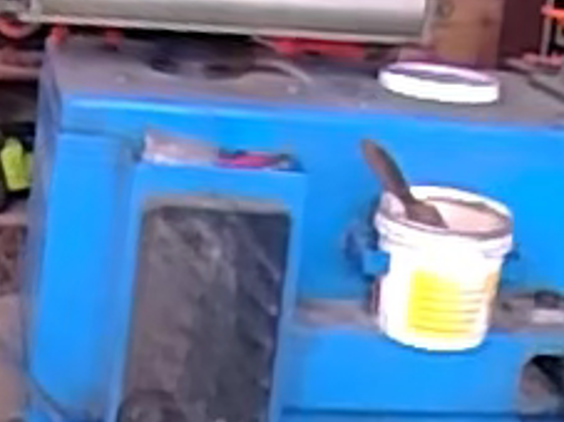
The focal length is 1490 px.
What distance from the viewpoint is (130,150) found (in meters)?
1.337

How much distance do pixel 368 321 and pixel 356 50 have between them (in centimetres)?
28.6

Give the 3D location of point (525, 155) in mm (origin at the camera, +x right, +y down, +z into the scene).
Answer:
(235, -53, 1427)

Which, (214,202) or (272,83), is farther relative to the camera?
(272,83)

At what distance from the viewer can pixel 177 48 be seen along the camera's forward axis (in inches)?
57.62

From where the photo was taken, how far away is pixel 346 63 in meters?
1.501

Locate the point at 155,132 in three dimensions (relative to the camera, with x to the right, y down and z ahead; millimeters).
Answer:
(-112, -69, 1326)

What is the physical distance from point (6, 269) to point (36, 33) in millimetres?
363

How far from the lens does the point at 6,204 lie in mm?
2286

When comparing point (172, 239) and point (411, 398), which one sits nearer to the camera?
point (172, 239)

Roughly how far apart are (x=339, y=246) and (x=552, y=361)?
0.230 metres

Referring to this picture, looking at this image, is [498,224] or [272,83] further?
[272,83]

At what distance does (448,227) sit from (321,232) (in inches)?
5.54

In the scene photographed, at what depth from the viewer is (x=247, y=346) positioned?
1.314 meters

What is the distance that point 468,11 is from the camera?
95.20 inches

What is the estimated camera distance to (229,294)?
128.5 cm

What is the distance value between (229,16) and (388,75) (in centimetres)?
21.6

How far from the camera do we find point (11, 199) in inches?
90.45

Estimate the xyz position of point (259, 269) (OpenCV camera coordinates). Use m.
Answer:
(-0.019, 0.049, 1.270)

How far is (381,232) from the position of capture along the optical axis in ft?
4.344

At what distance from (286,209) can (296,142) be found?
4.73 inches
